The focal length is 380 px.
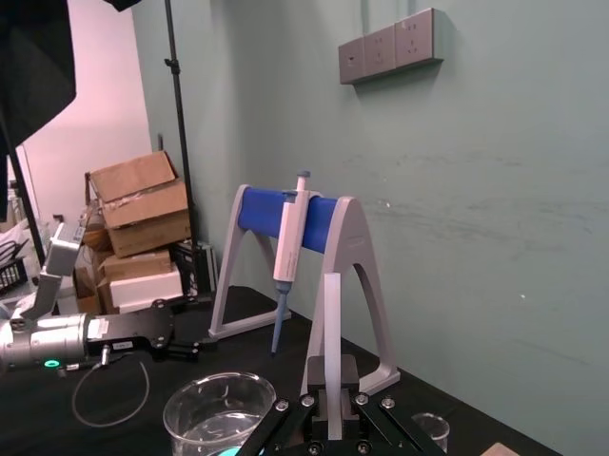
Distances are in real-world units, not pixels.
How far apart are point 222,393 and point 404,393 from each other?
0.27m

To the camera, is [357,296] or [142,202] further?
[142,202]

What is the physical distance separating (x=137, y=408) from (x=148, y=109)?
2389 millimetres

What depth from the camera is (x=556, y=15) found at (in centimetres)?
55.5

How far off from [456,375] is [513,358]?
149mm

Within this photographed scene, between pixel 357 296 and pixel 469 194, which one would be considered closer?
pixel 469 194

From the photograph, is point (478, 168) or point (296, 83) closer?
point (478, 168)

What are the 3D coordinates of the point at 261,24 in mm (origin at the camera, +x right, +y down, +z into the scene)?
(-150, -670, 1185)

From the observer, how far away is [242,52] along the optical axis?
131.6cm

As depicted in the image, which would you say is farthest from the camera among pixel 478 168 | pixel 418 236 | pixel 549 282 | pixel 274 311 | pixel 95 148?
pixel 95 148

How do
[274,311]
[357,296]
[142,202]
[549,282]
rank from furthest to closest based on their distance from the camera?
[142,202]
[357,296]
[274,311]
[549,282]

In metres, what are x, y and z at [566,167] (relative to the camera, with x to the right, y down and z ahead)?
(0.399, -0.103, 0.574)

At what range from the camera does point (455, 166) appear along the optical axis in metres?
0.73

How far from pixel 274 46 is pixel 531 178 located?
861 mm

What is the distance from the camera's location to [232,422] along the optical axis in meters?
0.36

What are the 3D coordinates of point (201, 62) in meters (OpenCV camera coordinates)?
(-0.462, -0.743, 1.607)

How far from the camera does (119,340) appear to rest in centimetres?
44.2

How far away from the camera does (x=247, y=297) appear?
87.7cm

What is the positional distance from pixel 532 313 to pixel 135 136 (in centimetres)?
258.2

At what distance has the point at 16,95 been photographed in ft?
3.51

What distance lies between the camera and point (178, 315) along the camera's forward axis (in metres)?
0.79

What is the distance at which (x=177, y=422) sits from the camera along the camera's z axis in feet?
1.06

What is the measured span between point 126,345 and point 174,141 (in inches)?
74.90
